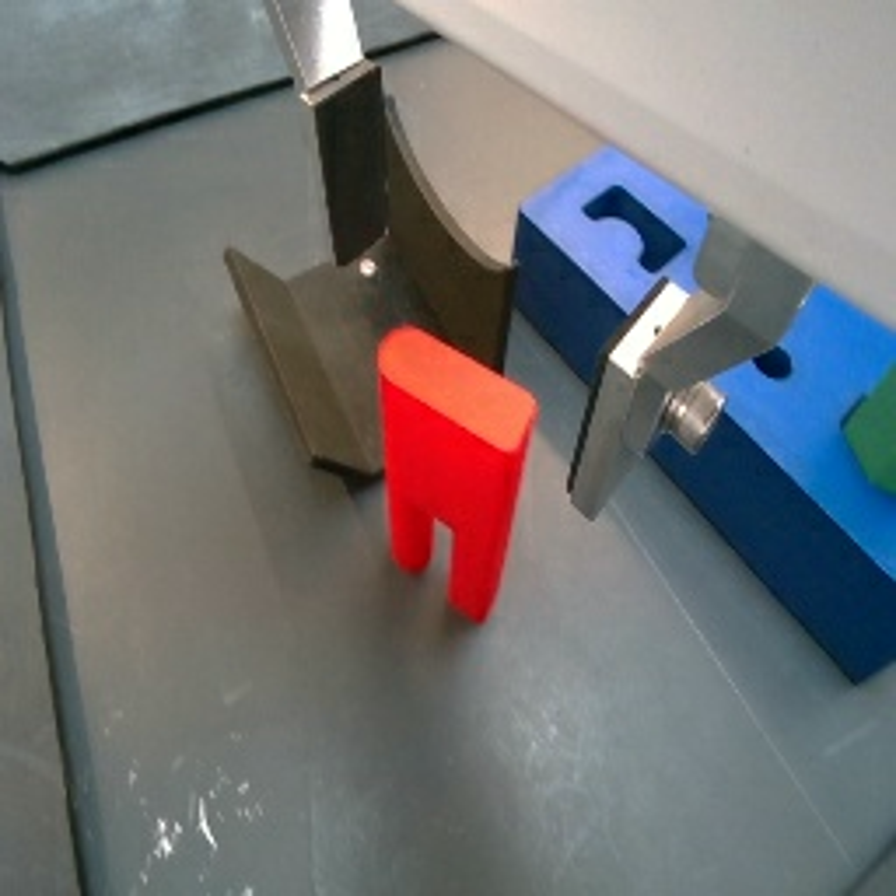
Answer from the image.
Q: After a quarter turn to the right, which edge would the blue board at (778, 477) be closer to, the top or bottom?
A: Bottom
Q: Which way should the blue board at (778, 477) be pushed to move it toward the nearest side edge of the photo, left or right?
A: Right
